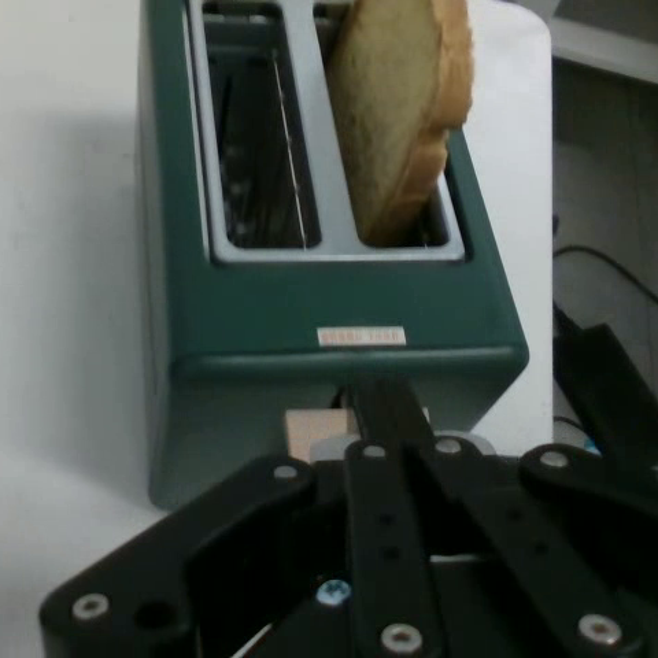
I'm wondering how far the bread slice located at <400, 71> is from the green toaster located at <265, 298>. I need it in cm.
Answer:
11.1cm.
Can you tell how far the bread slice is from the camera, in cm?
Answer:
32.3cm.
